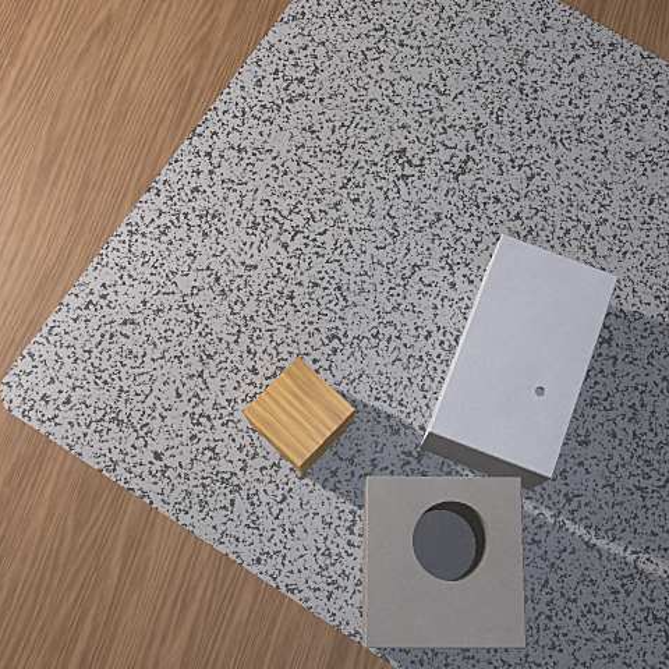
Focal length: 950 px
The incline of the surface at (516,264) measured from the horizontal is 0°.
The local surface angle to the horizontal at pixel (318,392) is 0°.
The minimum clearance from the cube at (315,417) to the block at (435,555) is 1 in.
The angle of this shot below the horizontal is 75°.
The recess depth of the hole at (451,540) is 2 in.
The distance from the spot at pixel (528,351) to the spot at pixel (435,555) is 4 in.
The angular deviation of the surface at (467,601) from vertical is 90°.
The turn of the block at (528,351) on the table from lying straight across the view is 68°.
